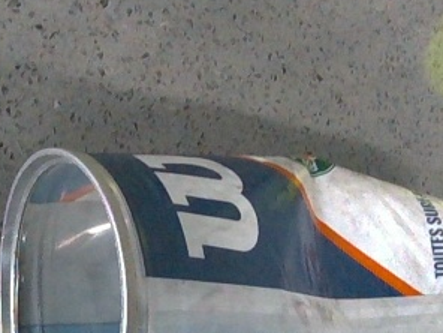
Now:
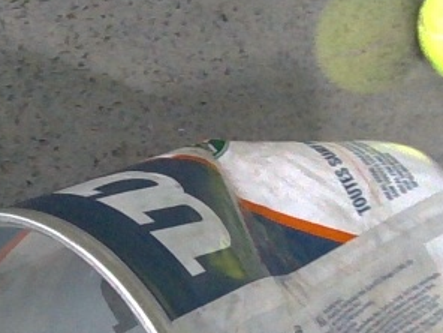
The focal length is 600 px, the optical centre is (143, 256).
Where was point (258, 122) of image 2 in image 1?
[365, 159]
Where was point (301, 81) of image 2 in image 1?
[404, 115]
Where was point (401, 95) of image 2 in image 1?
out of view
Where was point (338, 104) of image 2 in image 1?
out of view
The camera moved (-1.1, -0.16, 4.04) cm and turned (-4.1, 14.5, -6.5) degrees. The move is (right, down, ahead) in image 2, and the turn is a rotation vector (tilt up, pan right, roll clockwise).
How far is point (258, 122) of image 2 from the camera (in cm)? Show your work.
Same point in image 1: (365, 159)
Lens distortion: small
Without the rotation = (365, 159) rotated by (4.1, -14.5, 6.5) degrees = (217, 138)
Shift in x = 217 - 258 = -41 px
Pixels from centre = 217 - 143 = 74 px
Depth = (focal length * move right - pixels from centre * move ahead) / shift = (600 * (-1.1) - 74 * 4.04) / (-41) = (-660 - 298.96) / (-41) = -958.96 / (-41) = 23.4 cm
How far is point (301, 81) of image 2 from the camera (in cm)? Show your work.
Same point in image 1: (404, 115)
Lens distortion: small
Without the rotation = (404, 115) rotated by (4.1, -14.5, 6.5) degrees = (257, 102)
Shift in x = 257 - 301 = -44 px
Pixels from centre = 257 - 143 = 114 px
Depth = (focal length * move right - pixels from centre * move ahead) / shift = (600 * (-1.1) - 114 * 4.04) / (-44) = (-660 - 460.56) / (-44) = -1120.56 / (-44) = 25.5 cm
